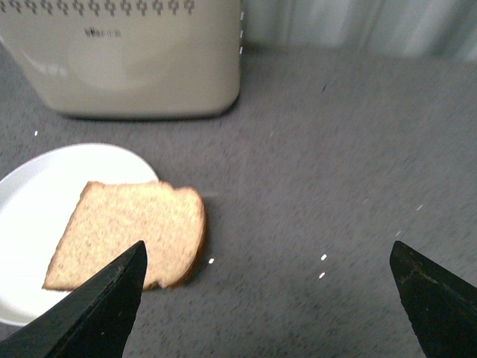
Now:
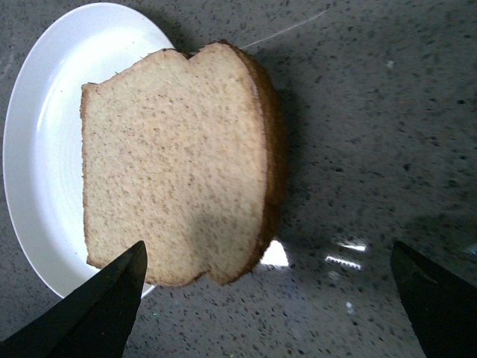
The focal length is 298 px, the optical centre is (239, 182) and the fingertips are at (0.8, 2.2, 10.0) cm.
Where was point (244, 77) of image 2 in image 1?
[198, 203]
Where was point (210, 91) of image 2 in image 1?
[181, 204]
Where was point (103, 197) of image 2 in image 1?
[81, 244]
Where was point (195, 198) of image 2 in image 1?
[160, 247]
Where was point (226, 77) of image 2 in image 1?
[190, 201]
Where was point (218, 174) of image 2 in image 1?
[175, 238]
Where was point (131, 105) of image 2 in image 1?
[129, 199]
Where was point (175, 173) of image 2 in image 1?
[150, 235]
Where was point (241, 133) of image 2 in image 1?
[192, 223]
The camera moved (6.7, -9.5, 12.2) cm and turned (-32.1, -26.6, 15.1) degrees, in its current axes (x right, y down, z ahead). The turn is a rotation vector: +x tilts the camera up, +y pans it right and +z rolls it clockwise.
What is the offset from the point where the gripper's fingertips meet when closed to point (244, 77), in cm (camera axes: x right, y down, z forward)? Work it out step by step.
In image 1: (198, 203)
Lens distortion: small
Without the rotation = (198, 203) rotated by (32.1, 26.6, -15.1) degrees = (329, 9)
Disparity in x = 329 - 244 = 85 px
Pixels from centre = 329 - 239 = 90 px
Depth = (focal length · move right - pixels from centre · move ahead) / disparity = (298 · 6.7 - 90 · 12.2) / 85 = (1996.6 - 1098) / 85 = 898.6 / 85 = 10.6 cm
Right of the camera = (x - centre x) · depth / focal length = (244 - 239) · 10.6 / 298 = 0.2 cm
Down from the camera = (y - centre y) · depth / focal length = (77 - 182) · 10.6 / 298 = -3.7 cm
From the fingertips = (right, down, depth) - fingertips = (0.2, -3.7, 10.6) - (0.8, 2.2, 10.0) = (-0.6, -5.9, 0.6) cm
If I closed now, would that point be between the fingertips? no
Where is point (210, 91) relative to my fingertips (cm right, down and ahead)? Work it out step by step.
In image 1: (181, 204)
Lens distortion: small
Without the rotation = (181, 204) rotated by (32.1, 26.6, -15.1) degrees = (310, 18)
Disparity in x = 310 - 210 = 100 px
Pixels from centre = 310 - 239 = 71 px
Depth = (focal length · move right - pixels from centre · move ahead) / disparity = (298 · 6.7 - 71 · 12.2) / 100 = (1996.6 - 866.2) / 100 = 1130.4 / 100 = 11.3 cm
Right of the camera = (x - centre x) · depth / focal length = (210 - 239) · 11.3 / 298 = -1.1 cm
Down from the camera = (y - centre y) · depth / focal length = (91 - 182) · 11.3 / 298 = -3.5 cm
From the fingertips = (right, down, depth) - fingertips = (-1.1, -3.5, 11.3) - (0.8, 2.2, 10.0) = (-1.9, -5.7, 1.3) cm
If I closed now, would that point be between the fingertips? no
